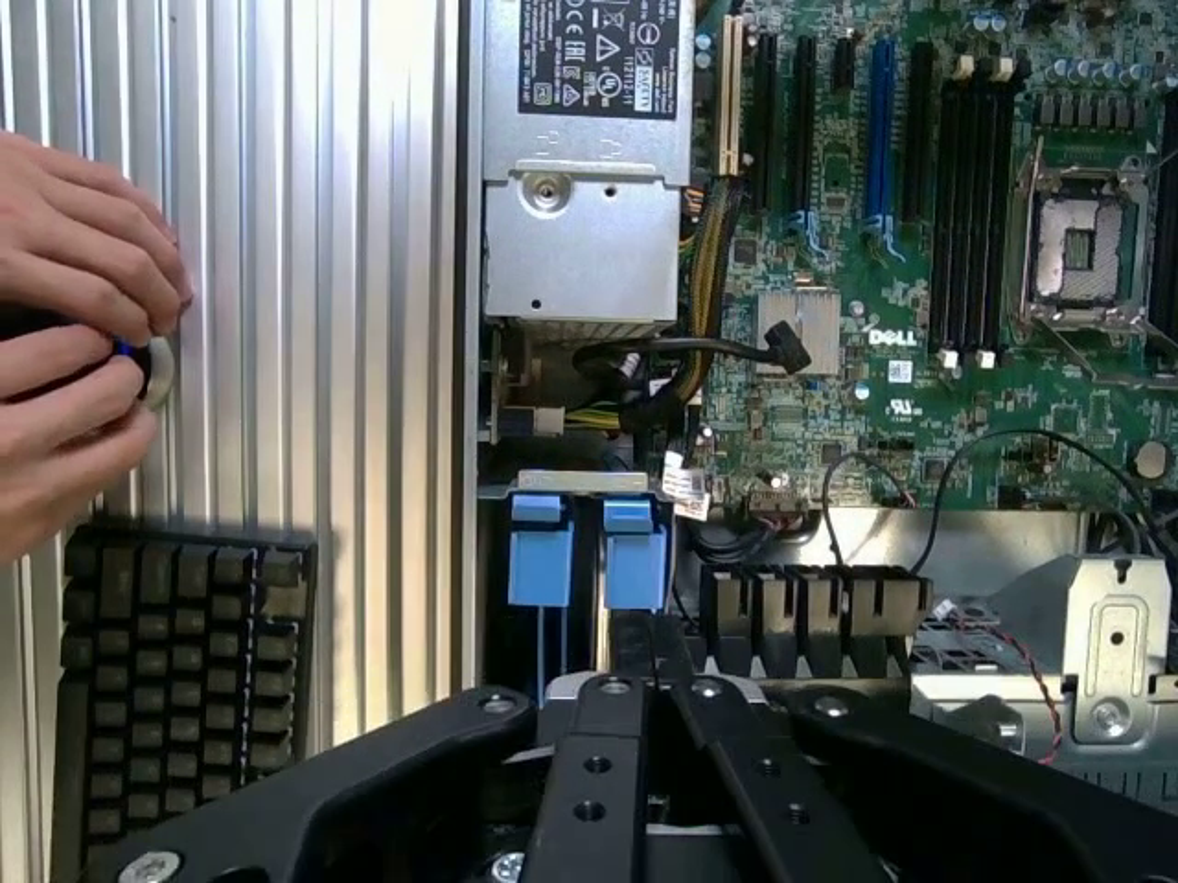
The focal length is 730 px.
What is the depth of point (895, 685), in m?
0.322
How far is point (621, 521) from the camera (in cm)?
24.5
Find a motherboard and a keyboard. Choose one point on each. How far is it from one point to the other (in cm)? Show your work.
Motherboard: at (954, 166), depth: about 38.4 cm
Keyboard: at (186, 639), depth: about 37.5 cm
Gap in the image plane: about 47.7 cm
Depth gap = 38.4 - 37.5 = 0.9 cm
Straight-line distance = sqrt(gap in the image plane^2 + depth gap^2) = sqrt(47.7^2 + 0.9^2) = 47.7 cm
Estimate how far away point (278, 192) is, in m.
0.391
